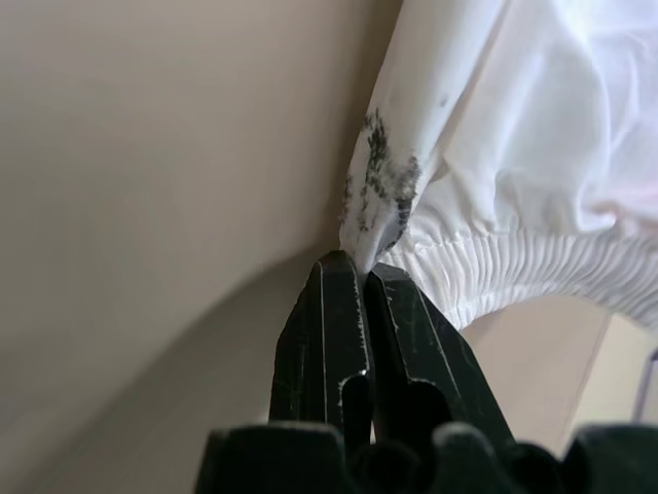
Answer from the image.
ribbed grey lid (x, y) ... not visible
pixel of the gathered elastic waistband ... (x=515, y=274)
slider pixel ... can't see any slider
